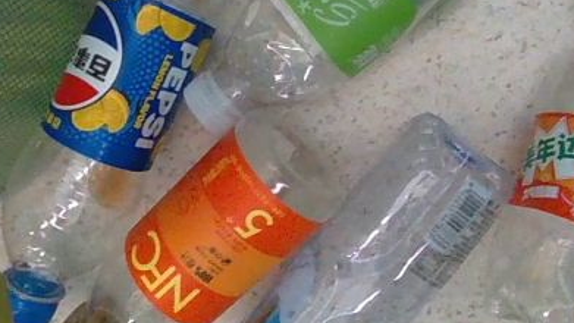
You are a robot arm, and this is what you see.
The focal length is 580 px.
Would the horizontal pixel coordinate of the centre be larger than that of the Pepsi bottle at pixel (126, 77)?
yes

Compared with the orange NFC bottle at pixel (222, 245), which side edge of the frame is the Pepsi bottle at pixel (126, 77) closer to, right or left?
left

